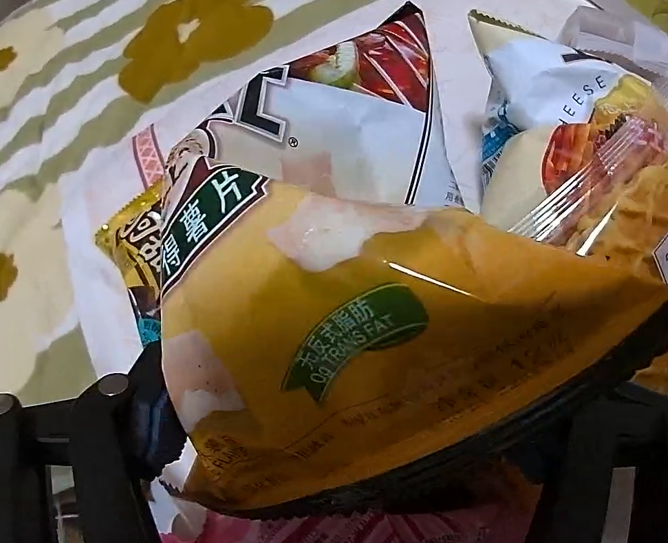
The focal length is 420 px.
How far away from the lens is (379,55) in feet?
0.334

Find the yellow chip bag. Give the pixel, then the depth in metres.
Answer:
(379, 324), 0.062 metres

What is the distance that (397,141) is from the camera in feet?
0.327

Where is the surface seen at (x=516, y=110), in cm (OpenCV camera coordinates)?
(7.2, -6.1, 14.6)

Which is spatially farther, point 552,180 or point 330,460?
point 552,180

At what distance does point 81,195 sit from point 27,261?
0.292 metres

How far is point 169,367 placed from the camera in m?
0.075

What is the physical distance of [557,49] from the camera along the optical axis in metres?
0.133

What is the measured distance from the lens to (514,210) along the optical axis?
0.426ft

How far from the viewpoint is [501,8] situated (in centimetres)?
24.6

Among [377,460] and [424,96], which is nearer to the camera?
[377,460]

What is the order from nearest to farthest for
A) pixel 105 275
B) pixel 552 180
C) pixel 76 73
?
pixel 552 180 < pixel 105 275 < pixel 76 73

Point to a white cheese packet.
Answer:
(537, 97)

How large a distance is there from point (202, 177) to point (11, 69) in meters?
0.894

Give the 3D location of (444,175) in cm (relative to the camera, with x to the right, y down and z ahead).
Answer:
(2.8, -2.4, 10.5)

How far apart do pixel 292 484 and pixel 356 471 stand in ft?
0.046

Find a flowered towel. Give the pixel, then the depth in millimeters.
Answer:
(1, 118), 566 millimeters

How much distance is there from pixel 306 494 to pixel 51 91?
761 mm

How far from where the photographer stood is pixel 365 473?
0.069 m

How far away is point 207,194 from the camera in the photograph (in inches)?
3.00
